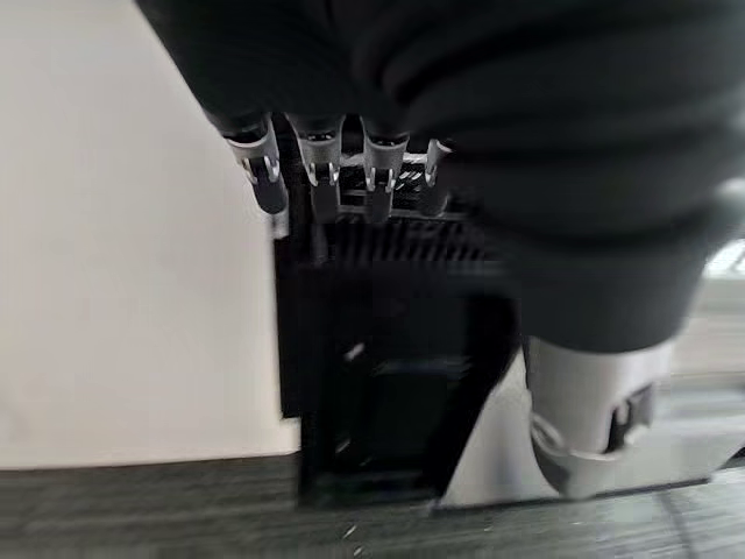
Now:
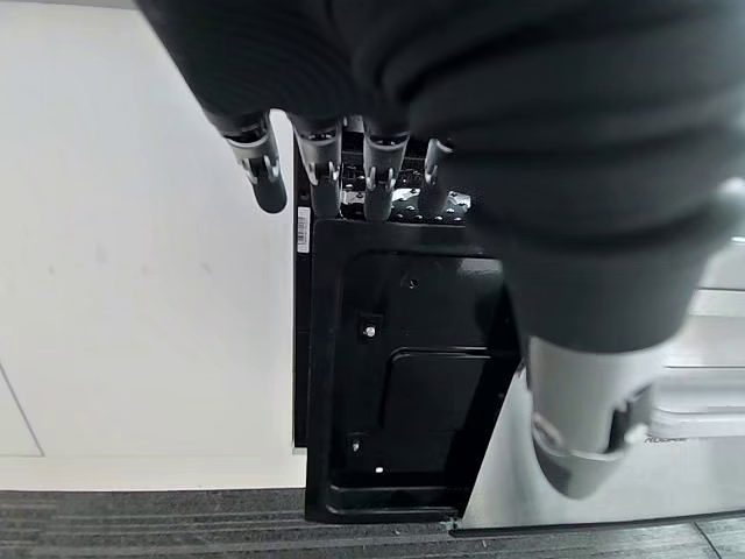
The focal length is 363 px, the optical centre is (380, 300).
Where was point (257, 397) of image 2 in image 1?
[244, 377]
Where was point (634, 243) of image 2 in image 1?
on the gripper
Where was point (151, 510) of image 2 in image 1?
[145, 481]
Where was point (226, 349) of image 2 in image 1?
[209, 334]
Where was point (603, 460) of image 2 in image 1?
on the gripper
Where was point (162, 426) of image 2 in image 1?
[149, 406]
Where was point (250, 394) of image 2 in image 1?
[237, 374]
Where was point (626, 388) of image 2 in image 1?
on the gripper
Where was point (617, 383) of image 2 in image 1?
on the gripper
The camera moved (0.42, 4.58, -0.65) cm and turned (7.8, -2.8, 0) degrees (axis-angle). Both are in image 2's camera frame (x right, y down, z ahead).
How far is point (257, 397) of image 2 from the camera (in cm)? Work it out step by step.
Same point in image 1: (244, 377)
Lens distortion: small
Without the rotation = (244, 377) rotated by (-7.8, 2.8, 0) degrees = (259, 429)
Shift in y = 429 - 397 = 32 px
Pixels from centre = 429 - 300 = 129 px
Depth = (focal length * move down - pixels from centre * move ahead) / shift = (363 * 4.58 - 129 * (-0.65)) / 32 = (1662.54 - (-83.85)) / 32 = 1746.39 / 32 = 54.6 cm
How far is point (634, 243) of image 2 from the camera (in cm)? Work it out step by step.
Same point in image 1: it moves with the camera, so can't triangulate
Estimated depth: about 4.7 cm
